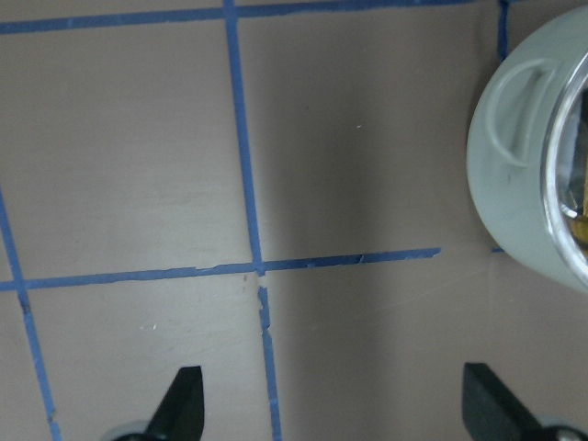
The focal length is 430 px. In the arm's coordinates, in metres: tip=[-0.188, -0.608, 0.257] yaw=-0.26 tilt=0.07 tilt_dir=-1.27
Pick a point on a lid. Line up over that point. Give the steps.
Lid: at (572, 233)
Where the gripper would land: (300, 233)
Gap right in the picture: about 0.187 m
Gap up in the picture: about 0.020 m
Picture right, in the arm's axes = (cos(yaw), sin(yaw)) = (cos(-0.26), sin(-0.26)) = (0.966, -0.257)
Picture up, in the arm's axes = (-sin(yaw), cos(yaw)) = (0.257, 0.966)
Move = gap right * picture right + gap up * picture up = 0.187 * (0.966, -0.257) + 0.020 * (0.257, 0.966) = (0.186, -0.029) m
New position = tip + move = (-0.188, -0.608) + (0.186, -0.029) = (-0.002, -0.637) m
Distance to move = sqrt(0.186^2 + (-0.029)^2) = 0.188 m
Already lined up (within 0.02 m)? 0.188 >= 0.02, so no
